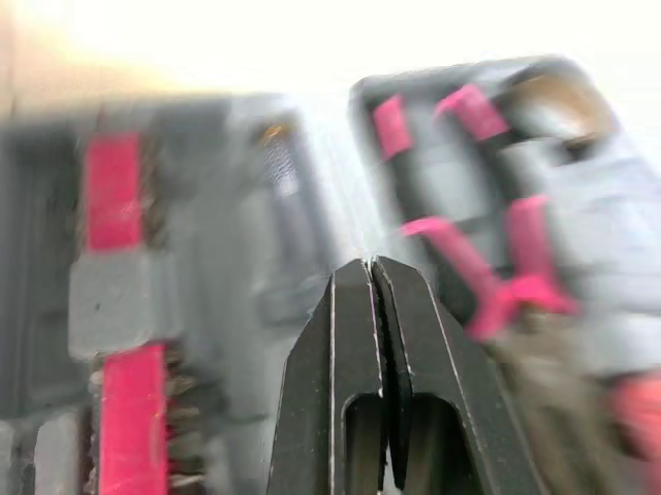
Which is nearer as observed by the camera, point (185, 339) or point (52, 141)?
point (185, 339)

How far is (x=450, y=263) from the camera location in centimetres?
13.0

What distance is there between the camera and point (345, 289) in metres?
0.08

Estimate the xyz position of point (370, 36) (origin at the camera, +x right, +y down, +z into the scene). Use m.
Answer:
(0.020, -0.103, 0.199)

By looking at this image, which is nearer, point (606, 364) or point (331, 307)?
point (331, 307)

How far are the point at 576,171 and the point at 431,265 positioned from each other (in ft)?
0.27

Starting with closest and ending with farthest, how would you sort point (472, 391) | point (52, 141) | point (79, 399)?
point (472, 391), point (79, 399), point (52, 141)

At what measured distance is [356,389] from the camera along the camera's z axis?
0.192 ft

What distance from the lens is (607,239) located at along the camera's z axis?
0.15 metres

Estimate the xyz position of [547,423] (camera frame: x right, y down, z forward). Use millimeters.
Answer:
(62, 51, 113)

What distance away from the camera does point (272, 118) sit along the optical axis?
15.1cm

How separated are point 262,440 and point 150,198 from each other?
85 millimetres

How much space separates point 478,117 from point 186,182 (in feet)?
0.38

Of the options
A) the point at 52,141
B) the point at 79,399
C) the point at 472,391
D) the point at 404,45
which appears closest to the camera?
the point at 472,391

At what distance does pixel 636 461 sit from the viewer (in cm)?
11.5

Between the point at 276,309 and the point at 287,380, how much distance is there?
0.07m

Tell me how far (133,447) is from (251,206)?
8.0 centimetres

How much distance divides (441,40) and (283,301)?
0.16 m

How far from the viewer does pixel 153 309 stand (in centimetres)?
11.7

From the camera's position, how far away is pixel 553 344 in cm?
12.3

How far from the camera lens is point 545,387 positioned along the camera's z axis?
118 millimetres

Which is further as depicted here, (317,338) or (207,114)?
(207,114)

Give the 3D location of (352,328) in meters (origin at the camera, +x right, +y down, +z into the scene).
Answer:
(0.004, 0.014, 0.068)
